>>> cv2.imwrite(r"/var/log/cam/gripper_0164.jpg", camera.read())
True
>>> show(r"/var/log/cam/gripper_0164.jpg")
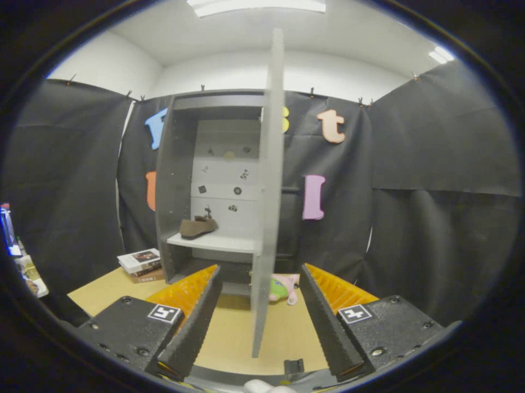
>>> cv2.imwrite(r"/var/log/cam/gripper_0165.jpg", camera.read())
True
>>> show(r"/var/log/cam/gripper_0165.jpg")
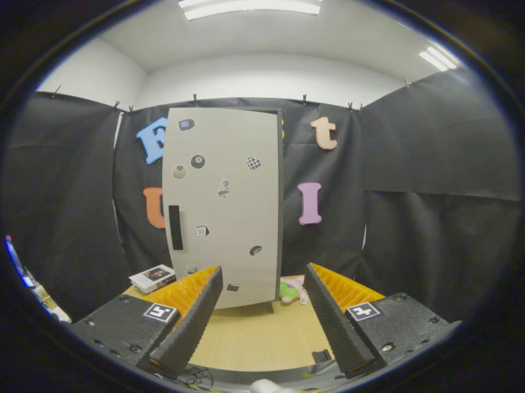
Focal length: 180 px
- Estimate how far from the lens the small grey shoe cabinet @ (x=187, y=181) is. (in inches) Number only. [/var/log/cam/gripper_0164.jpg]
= 28.8
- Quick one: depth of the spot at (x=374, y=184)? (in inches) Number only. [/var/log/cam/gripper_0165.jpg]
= 37.5
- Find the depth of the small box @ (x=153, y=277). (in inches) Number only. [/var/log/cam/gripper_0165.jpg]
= 26.3
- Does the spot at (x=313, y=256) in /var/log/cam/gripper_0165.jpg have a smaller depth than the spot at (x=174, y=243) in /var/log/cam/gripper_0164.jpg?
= no
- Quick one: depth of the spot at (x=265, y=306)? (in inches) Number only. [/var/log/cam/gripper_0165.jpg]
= 26.6
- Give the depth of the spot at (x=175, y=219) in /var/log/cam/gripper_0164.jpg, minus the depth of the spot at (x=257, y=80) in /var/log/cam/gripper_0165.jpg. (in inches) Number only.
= -13.5
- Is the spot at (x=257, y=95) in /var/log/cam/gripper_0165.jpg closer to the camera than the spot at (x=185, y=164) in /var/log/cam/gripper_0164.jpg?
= no
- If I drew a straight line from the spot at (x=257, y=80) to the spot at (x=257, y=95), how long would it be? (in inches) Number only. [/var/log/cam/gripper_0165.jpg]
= 6.8
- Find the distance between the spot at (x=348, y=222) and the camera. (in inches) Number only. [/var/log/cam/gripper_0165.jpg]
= 39.6
